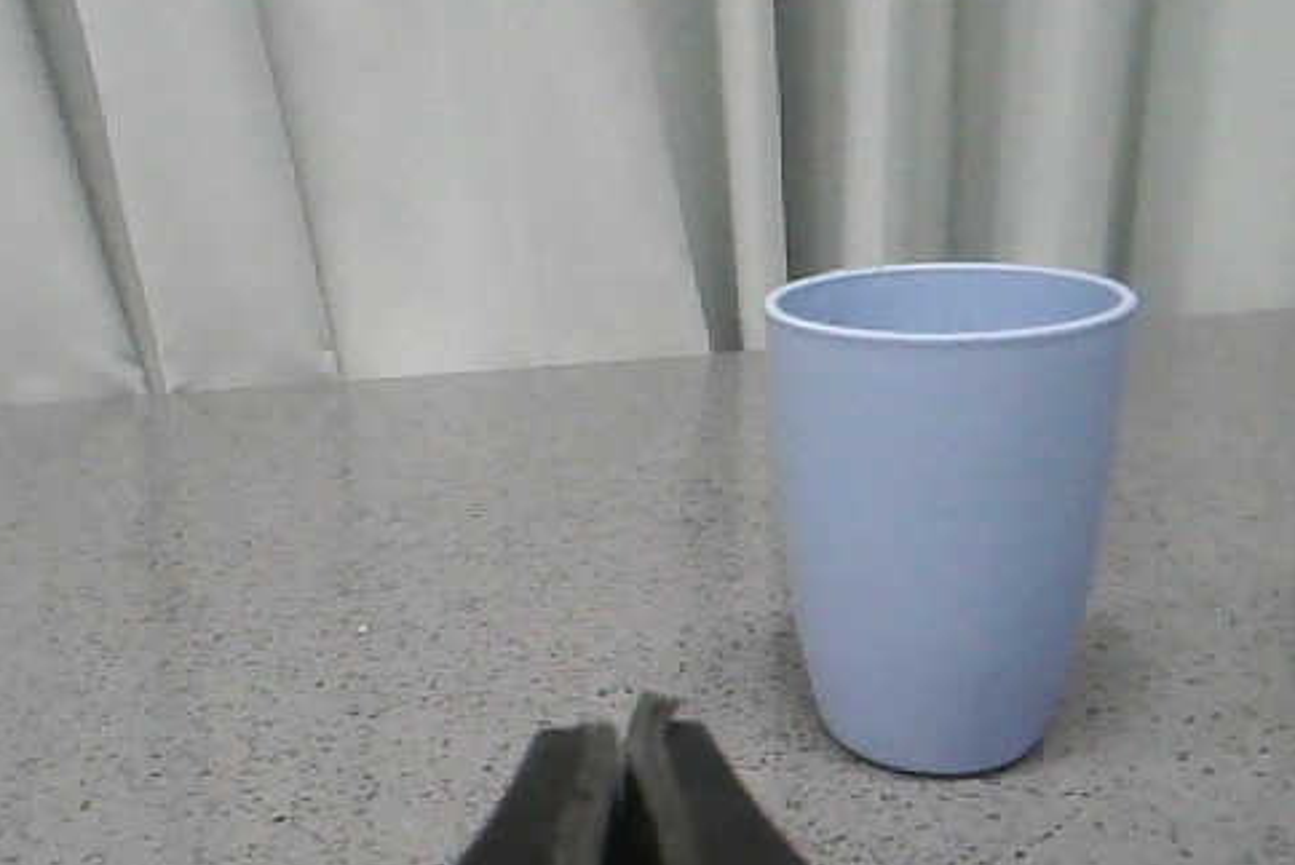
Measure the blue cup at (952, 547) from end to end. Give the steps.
True size ≈ 12.2 cm
Opposite edges: (952, 263), (952, 775)
Size in pixels = 775 - 263 = 512 px
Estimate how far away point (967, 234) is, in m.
0.730
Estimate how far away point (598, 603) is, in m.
0.399
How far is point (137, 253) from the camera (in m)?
0.641
